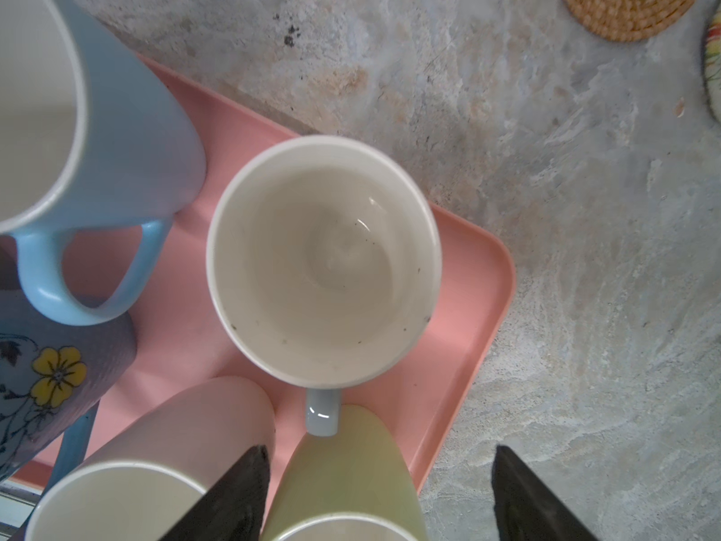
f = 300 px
The horizontal offset in the image from the tool tip to the blue flowered mug @ (38, 369) is 14.4 cm left.
From the viewpoint of this photo, the blue flowered mug @ (38, 369) is 12.9 cm away.
